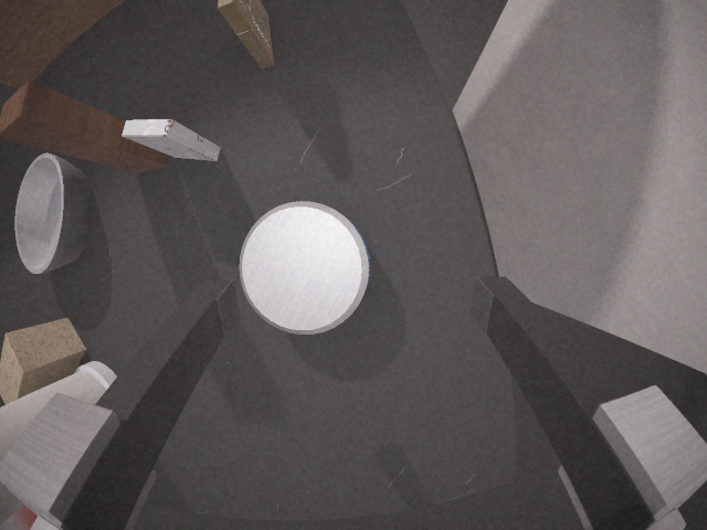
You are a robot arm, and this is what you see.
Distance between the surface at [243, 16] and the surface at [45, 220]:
33.0 cm
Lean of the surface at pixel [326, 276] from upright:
90 degrees
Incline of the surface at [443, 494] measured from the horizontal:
0 degrees
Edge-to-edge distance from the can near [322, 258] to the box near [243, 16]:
12.7 cm
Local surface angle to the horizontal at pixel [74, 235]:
78 degrees
